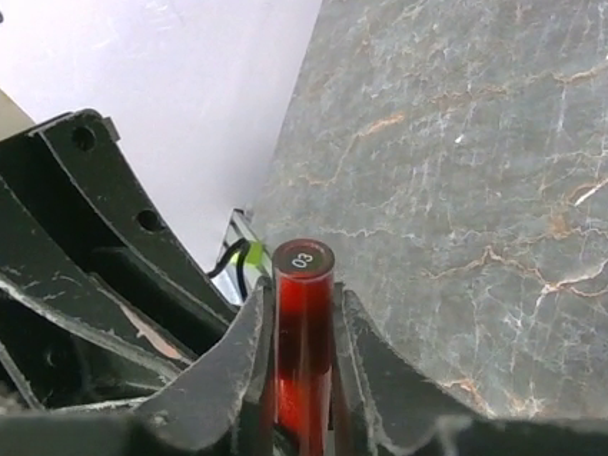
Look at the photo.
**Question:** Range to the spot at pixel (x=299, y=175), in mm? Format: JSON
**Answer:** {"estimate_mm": 608}

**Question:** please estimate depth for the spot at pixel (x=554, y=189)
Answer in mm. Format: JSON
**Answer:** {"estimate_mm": 276}

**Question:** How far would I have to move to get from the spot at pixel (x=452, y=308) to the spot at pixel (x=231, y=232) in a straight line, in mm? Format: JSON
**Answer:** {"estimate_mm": 505}

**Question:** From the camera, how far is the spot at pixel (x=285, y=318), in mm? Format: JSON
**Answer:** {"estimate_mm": 128}

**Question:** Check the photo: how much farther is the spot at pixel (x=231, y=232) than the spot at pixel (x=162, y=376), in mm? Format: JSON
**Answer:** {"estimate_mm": 636}

